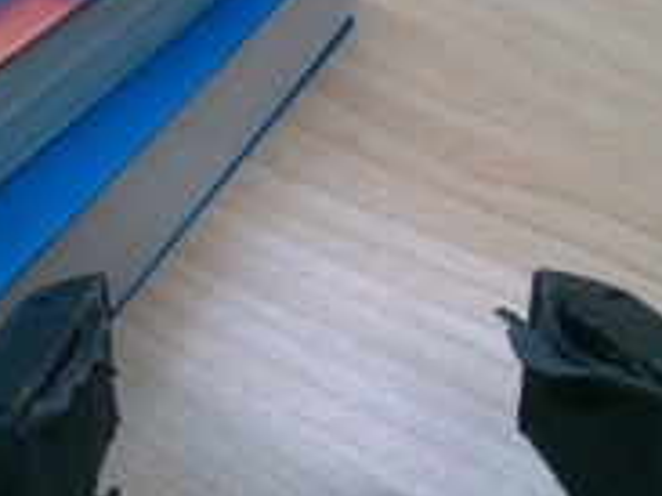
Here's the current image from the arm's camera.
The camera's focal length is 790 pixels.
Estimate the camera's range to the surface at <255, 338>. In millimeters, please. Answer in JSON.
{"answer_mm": 135}
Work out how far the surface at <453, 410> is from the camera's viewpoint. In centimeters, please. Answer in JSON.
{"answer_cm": 13.4}
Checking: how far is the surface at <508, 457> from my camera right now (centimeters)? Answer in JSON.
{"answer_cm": 13.1}
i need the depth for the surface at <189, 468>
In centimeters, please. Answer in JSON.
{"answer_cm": 12.0}
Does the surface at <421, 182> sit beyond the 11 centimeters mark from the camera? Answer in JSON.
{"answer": true}
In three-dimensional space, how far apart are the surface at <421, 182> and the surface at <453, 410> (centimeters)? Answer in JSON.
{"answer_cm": 5.0}
